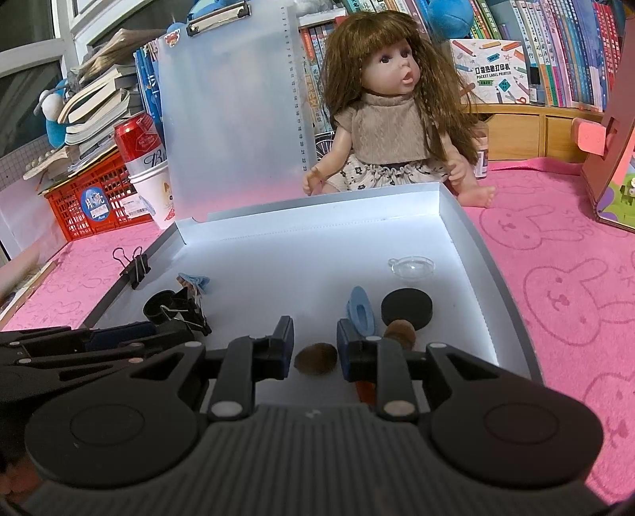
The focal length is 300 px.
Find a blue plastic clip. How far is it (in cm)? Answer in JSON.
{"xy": [362, 312], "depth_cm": 17.6}
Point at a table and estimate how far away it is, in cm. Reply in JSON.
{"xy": [556, 246], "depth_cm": 19.1}
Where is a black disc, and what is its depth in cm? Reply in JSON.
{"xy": [407, 308], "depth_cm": 17.3}
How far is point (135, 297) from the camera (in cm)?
24.5
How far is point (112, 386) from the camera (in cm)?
5.4
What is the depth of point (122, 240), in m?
0.424
